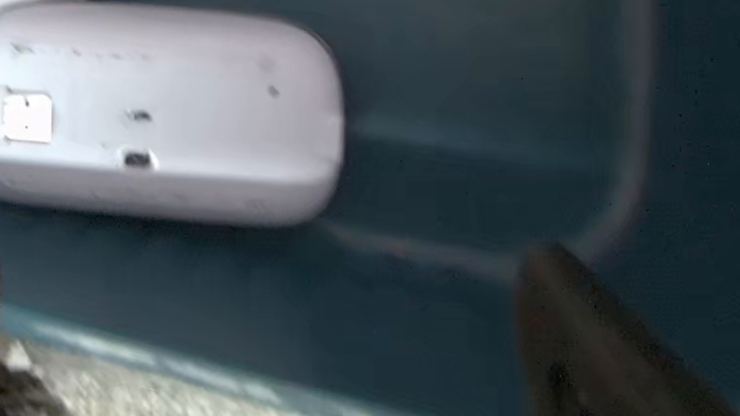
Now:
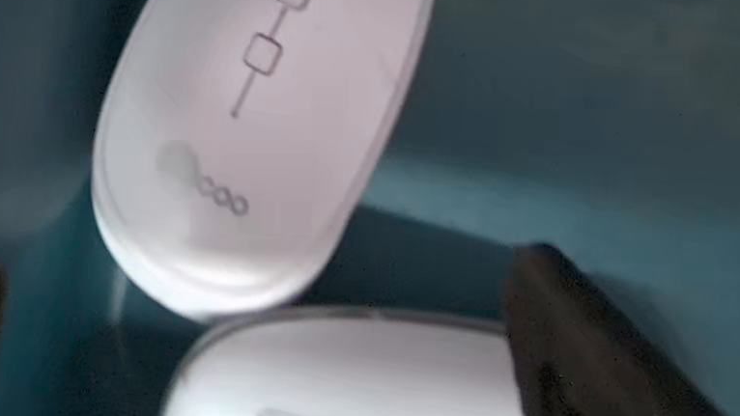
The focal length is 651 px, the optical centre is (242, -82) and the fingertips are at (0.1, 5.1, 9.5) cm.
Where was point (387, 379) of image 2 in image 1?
[102, 24]
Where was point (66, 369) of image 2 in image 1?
out of view
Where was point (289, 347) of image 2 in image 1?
[39, 11]
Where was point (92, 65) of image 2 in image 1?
out of view
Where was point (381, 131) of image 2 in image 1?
out of view
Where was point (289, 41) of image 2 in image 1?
out of view
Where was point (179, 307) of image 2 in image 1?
out of view
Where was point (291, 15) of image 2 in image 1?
out of view
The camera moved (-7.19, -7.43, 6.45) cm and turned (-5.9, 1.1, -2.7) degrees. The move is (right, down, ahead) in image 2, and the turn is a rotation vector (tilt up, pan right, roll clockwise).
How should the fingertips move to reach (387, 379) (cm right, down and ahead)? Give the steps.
Same point in image 1: (102, 24)
Lens distortion: small
Without the rotation = (102, 24) rotated by (5.9, -1.1, 2.7) degrees = (87, -51)
Shift in y = -51 − 379 = -430 px
Pixels from centre = -51 − (-82) = 31 px
Depth = (focal length × move down − pixels from centre × move ahead) ÷ shift = (651 × (-7.43) − 31 × 6.45) ÷ (-430) = (-4836.93 − 199.95) ÷ (-430) = -5036.88 ÷ (-430) = 11.7 cm
Right of the camera ≈ 2.6 cm
Down from the camera ≈ 7.8 cm
Offset = (right, down, depth) − fingertips = (2.6, 7.8, 11.7) − (0.1, 5.1, 9.5) = (2.5, 2.7, 2.2) cm
Between the fingers? no
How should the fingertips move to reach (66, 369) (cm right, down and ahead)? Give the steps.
Same point in image 1: out of view, so can't triangulate
Estimated depth ≈ 14.6 cm
Right of the camera ≈ -4.0 cm
Down from the camera ≈ 9.5 cm
Offset = (right, down, depth) − fingertips = (-4.0, 9.5, 14.6) − (0.1, 5.1, 9.5) = (-4.1, 4.4, 5.1) cm
Between the fingers? no
